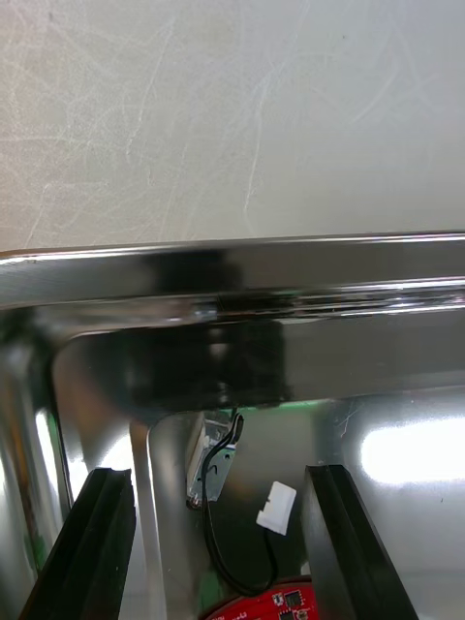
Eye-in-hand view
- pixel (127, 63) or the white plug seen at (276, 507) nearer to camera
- Pixel (127, 63).
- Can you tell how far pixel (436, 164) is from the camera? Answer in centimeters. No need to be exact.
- 12 cm.
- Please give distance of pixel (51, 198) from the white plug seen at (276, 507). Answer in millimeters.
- 131 mm.
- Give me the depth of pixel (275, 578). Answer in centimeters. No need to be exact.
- 15 cm.
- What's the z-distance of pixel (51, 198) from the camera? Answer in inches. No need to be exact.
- 4 in.
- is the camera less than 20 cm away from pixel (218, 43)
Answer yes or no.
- Yes.
